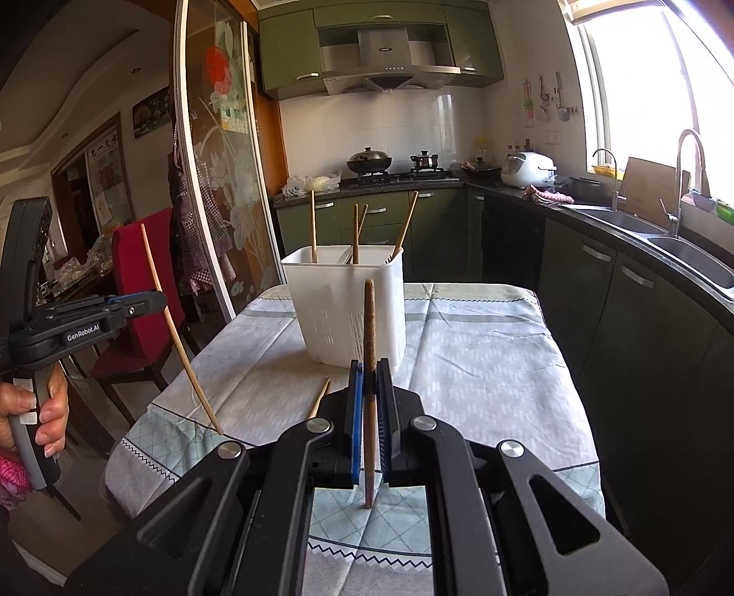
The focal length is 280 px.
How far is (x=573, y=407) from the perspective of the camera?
0.853 feet

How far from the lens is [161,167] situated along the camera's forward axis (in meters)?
1.994

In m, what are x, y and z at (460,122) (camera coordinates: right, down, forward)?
(0.814, -1.534, 1.952)

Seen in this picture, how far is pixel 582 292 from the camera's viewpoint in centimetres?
76.3

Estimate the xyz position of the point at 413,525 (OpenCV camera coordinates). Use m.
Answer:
(0.043, 0.196, 0.189)

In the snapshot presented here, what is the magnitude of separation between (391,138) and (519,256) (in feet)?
4.870

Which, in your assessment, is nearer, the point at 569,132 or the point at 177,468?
the point at 177,468

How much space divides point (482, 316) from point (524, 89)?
199.9 centimetres

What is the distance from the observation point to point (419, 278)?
6.680 ft

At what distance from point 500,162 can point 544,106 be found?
2.184 ft

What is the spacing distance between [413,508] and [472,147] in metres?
2.548

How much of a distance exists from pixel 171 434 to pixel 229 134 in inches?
54.38

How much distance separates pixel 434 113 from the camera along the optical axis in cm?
192.2

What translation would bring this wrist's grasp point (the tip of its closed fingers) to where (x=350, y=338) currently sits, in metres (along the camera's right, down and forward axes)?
(-0.019, 0.009, 0.227)

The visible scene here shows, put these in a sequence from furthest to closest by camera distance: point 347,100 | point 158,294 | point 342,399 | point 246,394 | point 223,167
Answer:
point 347,100 > point 223,167 > point 246,394 > point 158,294 > point 342,399

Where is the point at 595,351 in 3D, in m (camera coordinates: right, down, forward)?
(0.774, 0.164, 0.705)

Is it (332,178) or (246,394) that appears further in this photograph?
(332,178)

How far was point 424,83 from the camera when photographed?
1.672 m

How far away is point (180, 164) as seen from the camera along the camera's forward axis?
3.237 feet

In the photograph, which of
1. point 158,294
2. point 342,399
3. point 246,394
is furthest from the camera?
point 246,394

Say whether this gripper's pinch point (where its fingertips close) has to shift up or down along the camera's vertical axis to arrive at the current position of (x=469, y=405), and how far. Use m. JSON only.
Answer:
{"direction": "down", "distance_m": 0.085}

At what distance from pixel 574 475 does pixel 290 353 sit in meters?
0.428

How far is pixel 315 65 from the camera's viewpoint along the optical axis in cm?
140.8

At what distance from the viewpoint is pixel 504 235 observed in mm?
1304

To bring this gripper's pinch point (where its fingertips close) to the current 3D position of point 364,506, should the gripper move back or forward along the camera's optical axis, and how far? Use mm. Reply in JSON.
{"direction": "forward", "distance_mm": 83}

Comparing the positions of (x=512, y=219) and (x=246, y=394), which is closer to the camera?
(x=246, y=394)

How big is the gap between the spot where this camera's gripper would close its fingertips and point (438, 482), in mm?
74
